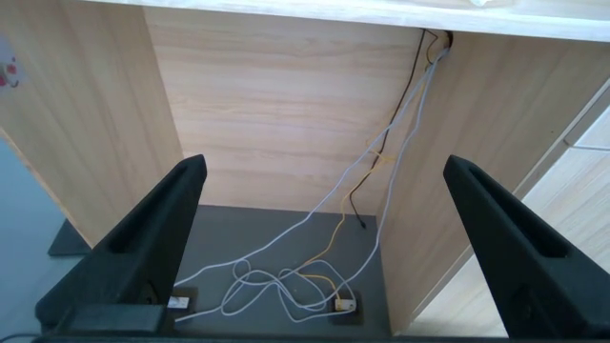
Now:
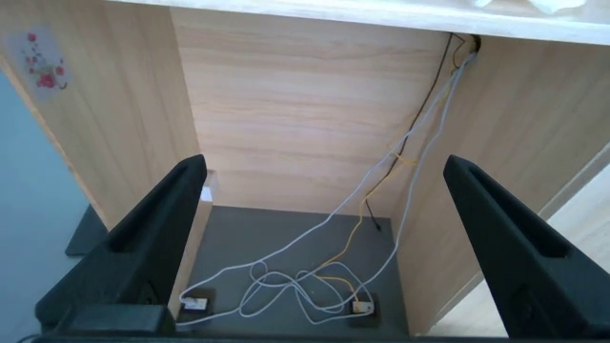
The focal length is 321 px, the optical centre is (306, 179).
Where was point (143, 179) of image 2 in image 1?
[115, 178]
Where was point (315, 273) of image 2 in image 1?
[297, 271]
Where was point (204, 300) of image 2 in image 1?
[186, 299]
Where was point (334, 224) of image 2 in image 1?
[315, 222]
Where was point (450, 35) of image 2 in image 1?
[424, 31]
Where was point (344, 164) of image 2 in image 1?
[326, 162]
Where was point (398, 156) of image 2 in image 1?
[379, 154]
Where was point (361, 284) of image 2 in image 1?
[344, 282]
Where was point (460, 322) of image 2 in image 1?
[436, 319]
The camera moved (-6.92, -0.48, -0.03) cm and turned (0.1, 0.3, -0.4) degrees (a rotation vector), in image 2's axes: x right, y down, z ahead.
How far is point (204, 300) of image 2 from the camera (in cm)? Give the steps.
Match in image 1: (186, 299)
Lens distortion: small
Corrected for the turn = (186, 299) rotated by (-0.1, -0.3, 0.4) degrees = (183, 299)
Disparity in x = 183 − 204 = -21 px
Pixels from centre = 183 − 306 = -123 px
Depth = (focal length × move right − pixels from centre × move ahead) / disparity = (321 × (-6.92) − (-123) × (-0.03)) / (-21) = (-2221.32 − 3.69) / (-21) = -2225.01 / (-21) = 106.0 cm
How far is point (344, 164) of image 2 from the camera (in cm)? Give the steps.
Match in image 1: (326, 162)
Lens distortion: small
Corrected for the turn = (326, 162) rotated by (-0.1, -0.3, 0.4) degrees = (324, 163)
Disparity in x = 324 − 344 = -20 px
Pixels from centre = 324 − 306 = 18 px
Depth = (focal length × move right − pixels from centre × move ahead) / disparity = (321 × (-6.92) − 18 × (-0.03)) / (-20) = (-2221.32 − (-0.54)) / (-20) = -2220.78 / (-20) = 111.0 cm
